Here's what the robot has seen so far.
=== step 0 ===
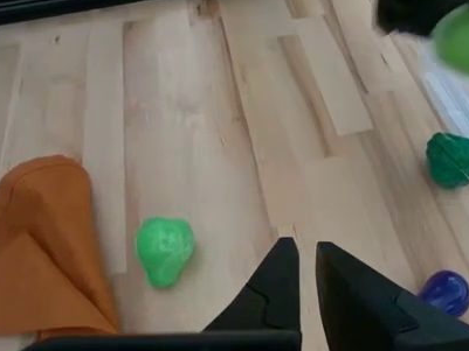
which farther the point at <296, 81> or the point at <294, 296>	the point at <296, 81>
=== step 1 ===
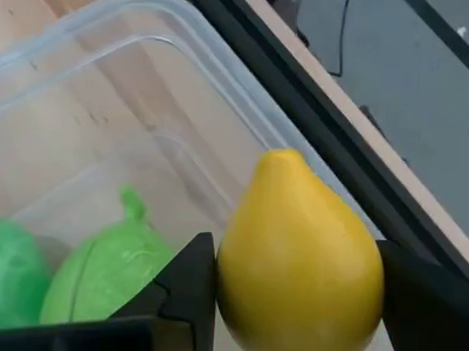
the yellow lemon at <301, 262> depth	8.3 centimetres
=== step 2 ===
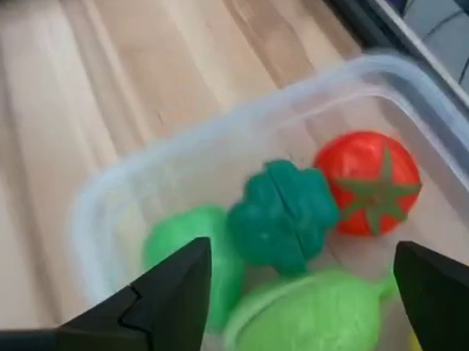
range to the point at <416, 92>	17.4 centimetres
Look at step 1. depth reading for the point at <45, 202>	19.7 centimetres
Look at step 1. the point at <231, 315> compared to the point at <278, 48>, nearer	the point at <231, 315>
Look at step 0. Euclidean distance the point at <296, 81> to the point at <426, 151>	17.3 centimetres
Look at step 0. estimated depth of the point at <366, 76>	45.4 centimetres
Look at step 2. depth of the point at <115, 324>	6.1 centimetres
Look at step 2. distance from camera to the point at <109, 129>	25.7 centimetres
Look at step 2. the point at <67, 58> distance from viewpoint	28.5 centimetres
